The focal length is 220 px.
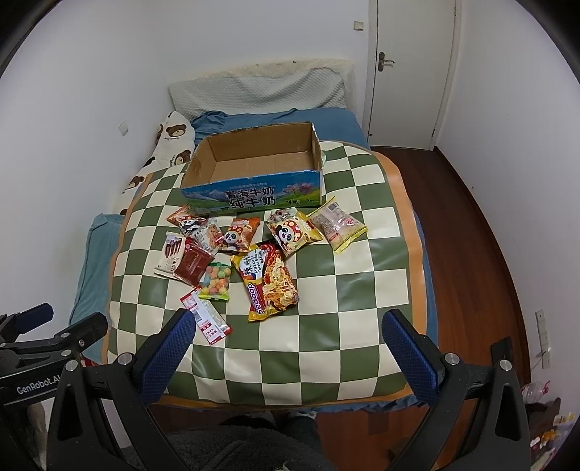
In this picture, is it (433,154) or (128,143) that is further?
(433,154)

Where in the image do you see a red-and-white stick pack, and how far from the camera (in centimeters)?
(207,318), 45.7 centimeters

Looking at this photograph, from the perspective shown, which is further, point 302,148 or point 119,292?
point 302,148

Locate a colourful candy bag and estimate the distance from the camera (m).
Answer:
[216, 280], 0.497 m

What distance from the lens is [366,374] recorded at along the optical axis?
0.387 m

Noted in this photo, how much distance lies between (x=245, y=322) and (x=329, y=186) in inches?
15.64

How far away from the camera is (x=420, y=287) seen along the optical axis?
428 mm

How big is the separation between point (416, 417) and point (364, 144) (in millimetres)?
1685

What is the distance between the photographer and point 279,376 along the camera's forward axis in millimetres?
408

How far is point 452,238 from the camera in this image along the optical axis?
1382 millimetres

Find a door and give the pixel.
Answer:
(409, 68)

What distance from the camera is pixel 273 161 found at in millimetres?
675

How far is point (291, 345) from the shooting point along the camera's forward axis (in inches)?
16.58

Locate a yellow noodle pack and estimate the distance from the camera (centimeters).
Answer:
(268, 282), 45.7 centimeters

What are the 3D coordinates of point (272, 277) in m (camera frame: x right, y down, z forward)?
(-0.033, 0.066, 0.460)

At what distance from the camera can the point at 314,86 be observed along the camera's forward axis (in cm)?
149.8

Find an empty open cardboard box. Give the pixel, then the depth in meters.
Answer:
(253,192), 0.514 meters

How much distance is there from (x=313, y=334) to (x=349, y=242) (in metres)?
0.210

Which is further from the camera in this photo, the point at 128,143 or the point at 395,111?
the point at 395,111

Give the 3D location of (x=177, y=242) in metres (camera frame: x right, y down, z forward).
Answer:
(-0.282, -0.008, 0.525)

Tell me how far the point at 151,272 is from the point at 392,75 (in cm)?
224.1

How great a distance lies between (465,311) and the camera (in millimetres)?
1080
